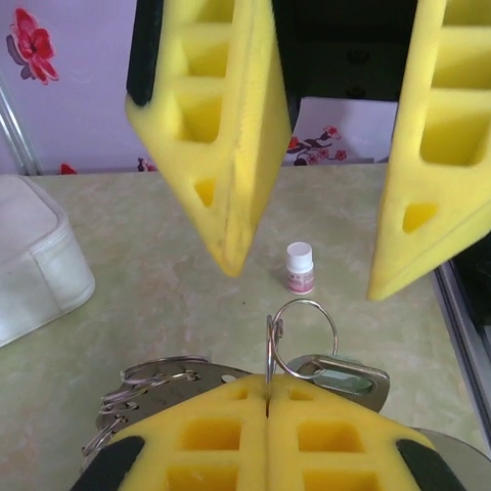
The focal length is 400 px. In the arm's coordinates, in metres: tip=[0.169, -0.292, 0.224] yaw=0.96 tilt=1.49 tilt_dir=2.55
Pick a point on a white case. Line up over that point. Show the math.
White case: pixel (11, 271)
Where the gripper would land: below the image
Error right in the image ≈ -0.264 m
Error up in the image ≈ 0.234 m
Image right, in the arm's axes = (cos(yaw), sin(yaw)) = (cos(0.96), sin(0.96)) = (0.574, 0.819)
Image up, in the arm's axes = (-sin(yaw), cos(yaw)) = (-0.819, 0.574)
Move = error right × image right + error up × image up = -0.264 × (0.574, 0.819) + 0.234 × (-0.819, 0.574) = (-0.343, -0.082) m
Target = tip + move = (0.169, -0.292) + (-0.343, -0.082) = (-0.174, -0.374) m
Length of the move = √((-0.343)² + (-0.082)²) = 0.353 m
Lined up before the move (within 0.02 m)? 0.353 ≥ 0.02, so no
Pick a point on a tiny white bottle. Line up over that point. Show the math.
Tiny white bottle: pixel (300, 251)
Where the gripper would land: below the image
Error right in the image ≈ 0.012 m
Error up in the image ≈ 0.273 m
Image right, in the arm's axes = (cos(yaw), sin(yaw)) = (cos(0.96), sin(0.96)) = (0.574, 0.819)
Image up, in the arm's axes = (-sin(yaw), cos(yaw)) = (-0.819, 0.574)
Move = error right × image right + error up × image up = 0.012 × (0.574, 0.819) + 0.273 × (-0.819, 0.574) = (-0.217, 0.167) m
Target = tip + move = (0.169, -0.292) + (-0.217, 0.167) = (-0.048, -0.125) m
Length of the move = √((-0.217)² + 0.167²) = 0.274 m
Lined up before the move (within 0.02 m)? 0.274 ≥ 0.02, so no
